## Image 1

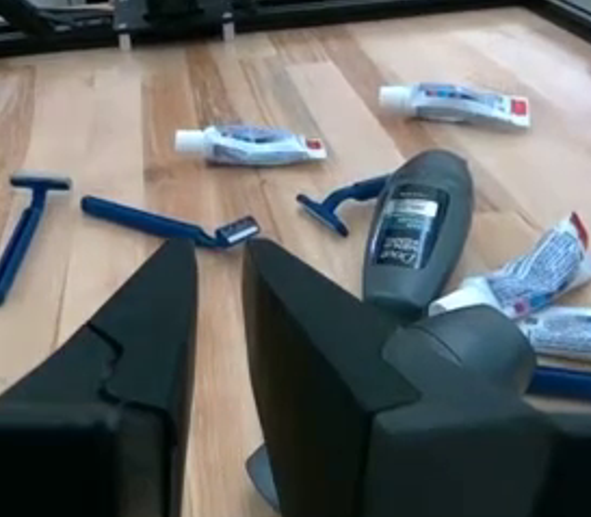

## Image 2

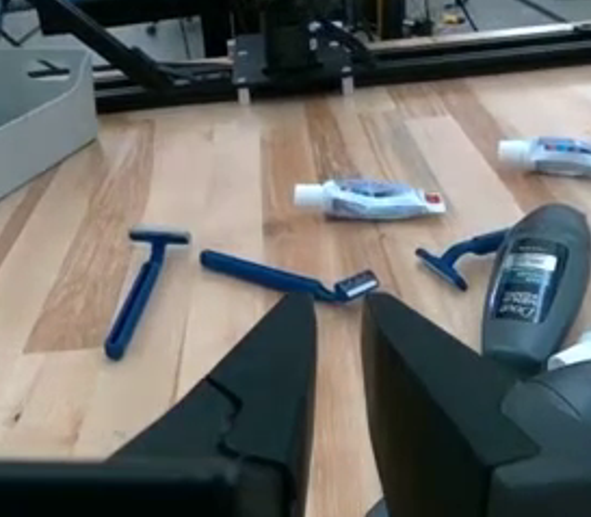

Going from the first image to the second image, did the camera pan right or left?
Left.

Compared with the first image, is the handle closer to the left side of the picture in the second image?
No.

